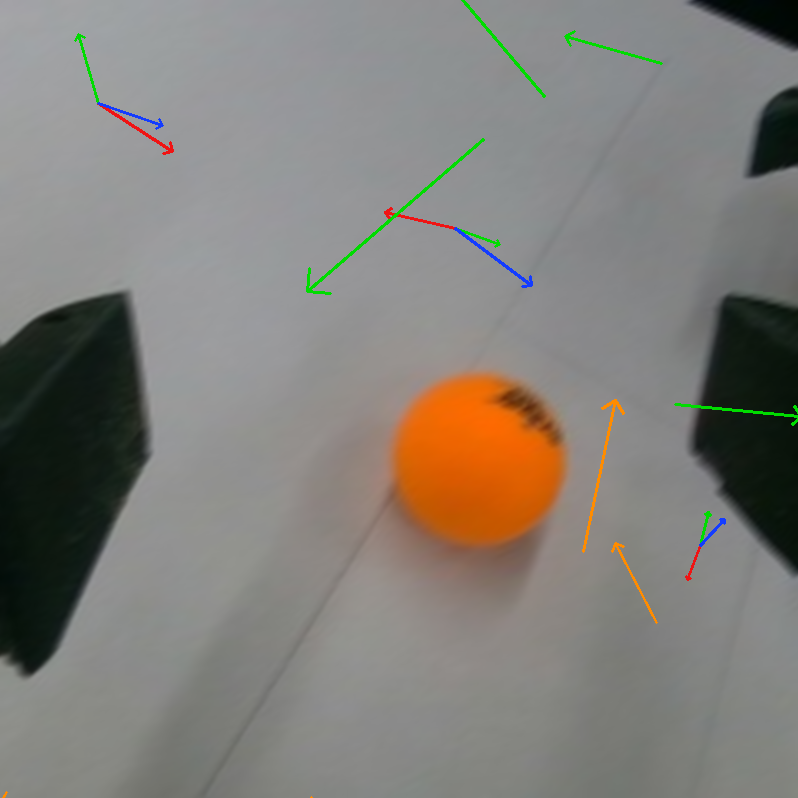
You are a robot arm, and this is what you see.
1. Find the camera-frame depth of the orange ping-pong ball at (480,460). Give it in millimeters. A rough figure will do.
Around 152 millimeters.
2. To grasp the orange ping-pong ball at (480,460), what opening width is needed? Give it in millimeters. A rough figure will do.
Around 37 millimeters.
